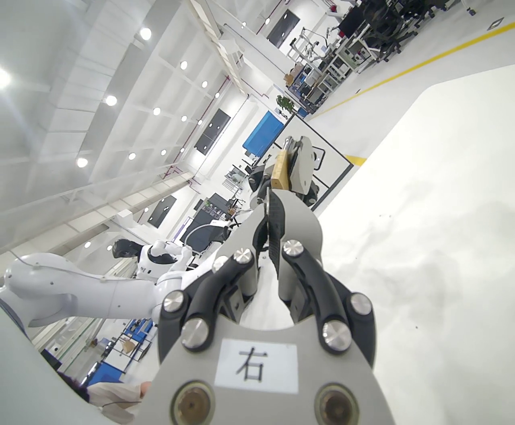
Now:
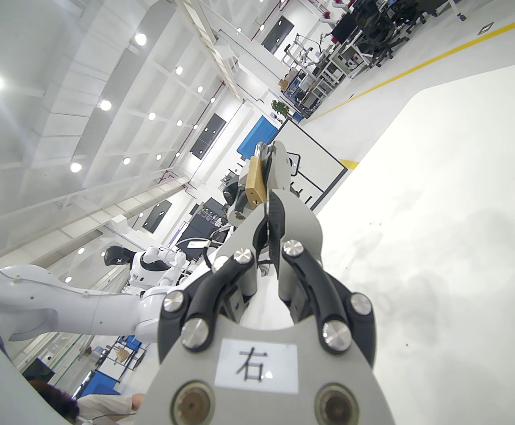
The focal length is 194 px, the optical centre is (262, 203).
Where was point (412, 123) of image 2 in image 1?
[421, 119]
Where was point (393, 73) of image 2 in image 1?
[401, 68]
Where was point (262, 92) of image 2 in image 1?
[267, 87]
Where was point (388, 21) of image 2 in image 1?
[396, 15]
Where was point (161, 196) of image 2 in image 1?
[166, 191]
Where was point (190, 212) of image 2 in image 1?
[195, 208]
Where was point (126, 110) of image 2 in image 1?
[132, 105]
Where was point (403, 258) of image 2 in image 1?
[411, 249]
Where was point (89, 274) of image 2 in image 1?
[96, 267]
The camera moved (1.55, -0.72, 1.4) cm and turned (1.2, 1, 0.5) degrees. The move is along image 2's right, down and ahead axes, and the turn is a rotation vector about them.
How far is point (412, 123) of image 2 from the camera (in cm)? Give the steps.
In image 1: (421, 119)
Lens distortion: small
With the camera's turn undone = (421, 119) rotated by (-1.2, -1, -0.5) degrees = (413, 124)
Disparity in x = 413 - 412 = 1 px, too small to triangulate
Estimated depth ~ 42.5 cm
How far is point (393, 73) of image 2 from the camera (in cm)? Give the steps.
In image 1: (401, 68)
Lens distortion: too large to triangulate
Estimated depth ~ 266.3 cm
